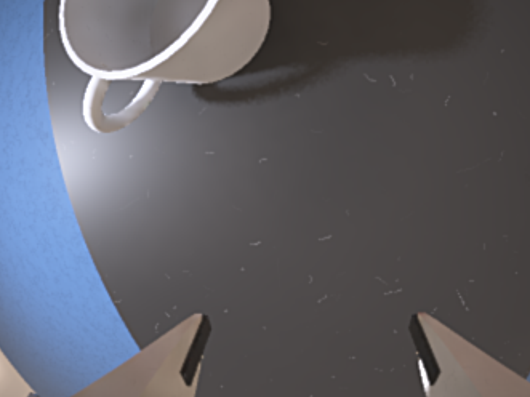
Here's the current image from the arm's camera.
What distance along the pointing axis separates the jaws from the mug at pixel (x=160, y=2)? about 4.9 inches
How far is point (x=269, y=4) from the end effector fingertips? about 7.1 inches
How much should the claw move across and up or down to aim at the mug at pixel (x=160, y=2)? 4.0 inches left and 5.4 inches up
